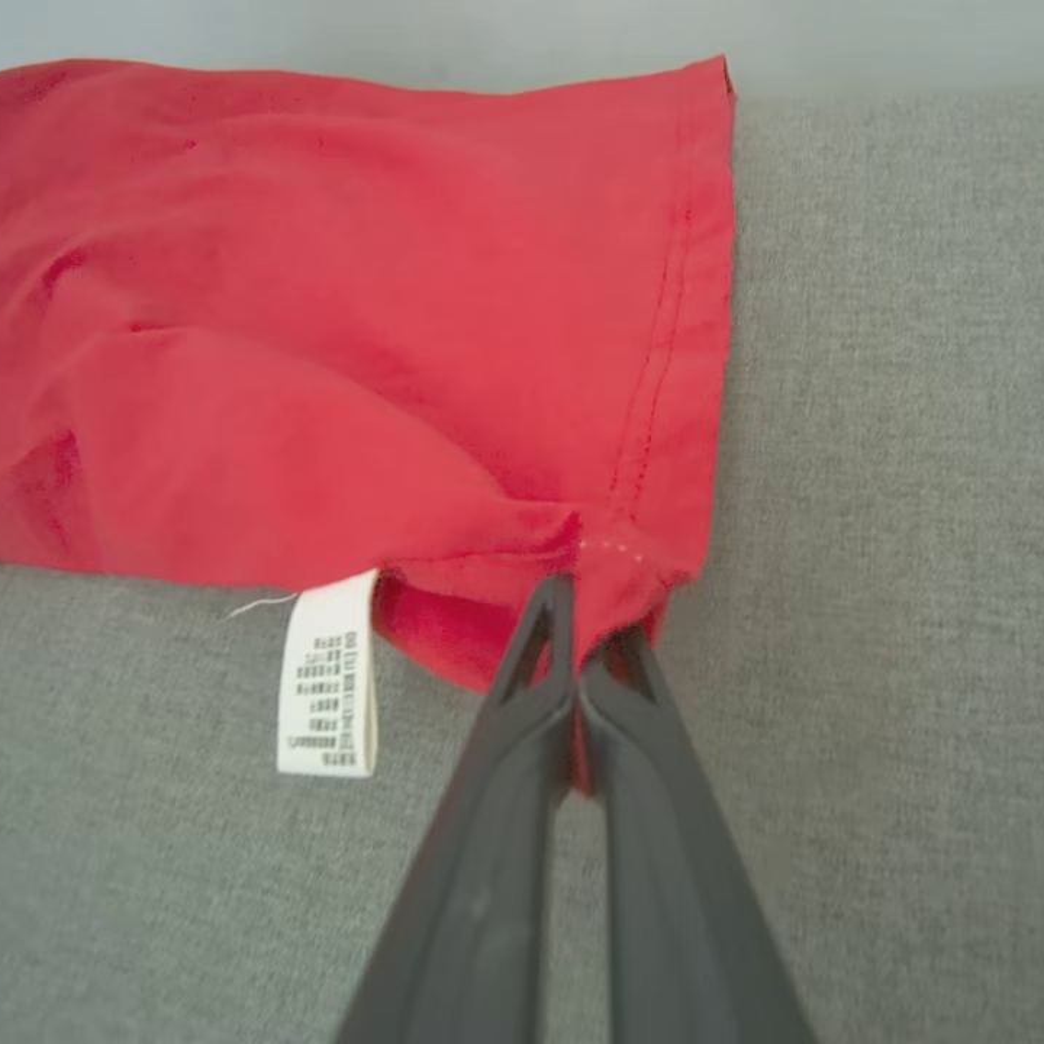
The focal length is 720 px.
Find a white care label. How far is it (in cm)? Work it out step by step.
Pixel: (328, 693)
Opposite edges: (326, 586), (326, 777)
Span in the image = 777 − 586 = 191 px
True span ≈ 3.2 cm
Distance from the camera = focal length × true span / span in the image = 720 × 3.2 / 191 = 12.1 cm
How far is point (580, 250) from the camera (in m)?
0.202
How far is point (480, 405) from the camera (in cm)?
18.1
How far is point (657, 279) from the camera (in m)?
0.192
